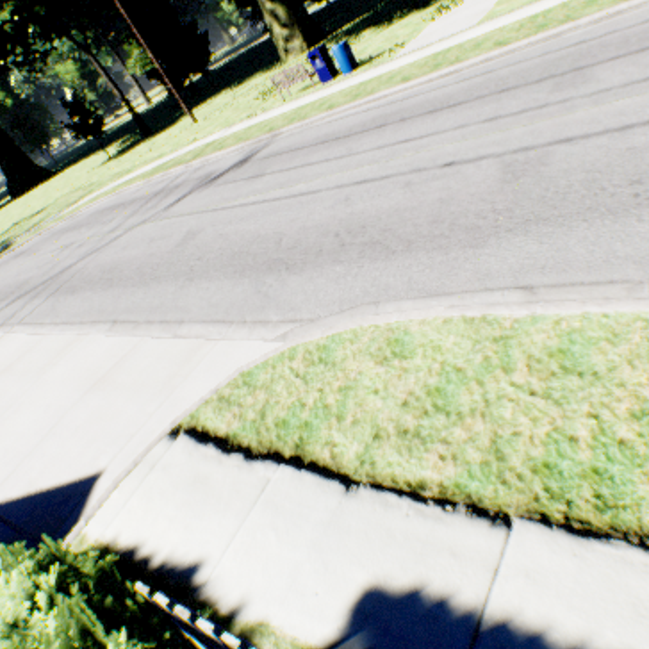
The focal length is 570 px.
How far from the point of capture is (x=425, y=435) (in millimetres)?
4758

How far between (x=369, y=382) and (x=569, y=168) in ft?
12.8

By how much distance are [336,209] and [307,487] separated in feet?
19.4

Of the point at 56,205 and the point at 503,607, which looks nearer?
the point at 503,607

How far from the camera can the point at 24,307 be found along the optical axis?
1577 cm

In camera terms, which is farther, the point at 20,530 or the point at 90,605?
the point at 20,530

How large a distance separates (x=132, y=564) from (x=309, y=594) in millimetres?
1991

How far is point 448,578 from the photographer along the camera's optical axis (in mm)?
3796

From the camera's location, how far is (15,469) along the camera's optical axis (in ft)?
26.9

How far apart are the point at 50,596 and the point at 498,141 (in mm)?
7980

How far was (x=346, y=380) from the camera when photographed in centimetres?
583

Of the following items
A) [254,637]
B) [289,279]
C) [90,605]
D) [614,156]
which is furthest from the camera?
[289,279]

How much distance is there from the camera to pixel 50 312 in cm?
1383

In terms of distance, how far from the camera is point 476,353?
17.0 ft

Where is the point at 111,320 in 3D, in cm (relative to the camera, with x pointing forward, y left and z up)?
(1118, 417, 15)

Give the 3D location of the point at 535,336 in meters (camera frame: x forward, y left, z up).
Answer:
(4.97, -1.81, -0.07)

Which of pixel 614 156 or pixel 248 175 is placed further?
pixel 248 175

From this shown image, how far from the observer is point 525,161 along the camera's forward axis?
25.4 feet

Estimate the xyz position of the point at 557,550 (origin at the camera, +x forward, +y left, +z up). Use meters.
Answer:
(3.59, -1.37, -1.30)

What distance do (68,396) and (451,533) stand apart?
7.07 m

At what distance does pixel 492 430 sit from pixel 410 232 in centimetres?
392

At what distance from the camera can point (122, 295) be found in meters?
12.1

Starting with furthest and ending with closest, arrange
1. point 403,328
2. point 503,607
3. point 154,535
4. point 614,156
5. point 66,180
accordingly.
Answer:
point 66,180 → point 614,156 → point 403,328 → point 154,535 → point 503,607
